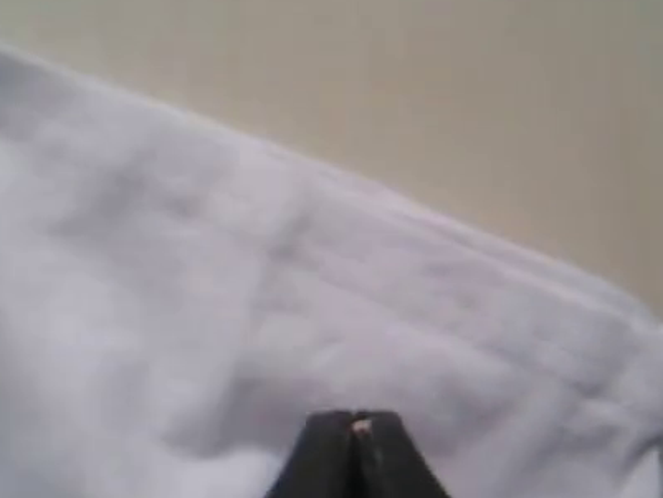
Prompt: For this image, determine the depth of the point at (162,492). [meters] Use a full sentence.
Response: The distance from the camera to the point at (162,492) is 0.208 m.

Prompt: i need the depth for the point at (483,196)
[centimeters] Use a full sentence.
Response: Measured from the camera, the point at (483,196) is 21.8 cm away.

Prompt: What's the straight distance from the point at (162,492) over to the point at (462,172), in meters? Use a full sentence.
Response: The segment joining the point at (162,492) and the point at (462,172) has a length of 0.113 m.

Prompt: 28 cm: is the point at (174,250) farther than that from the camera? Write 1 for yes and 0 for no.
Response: 0

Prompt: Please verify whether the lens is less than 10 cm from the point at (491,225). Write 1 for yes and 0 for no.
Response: 0

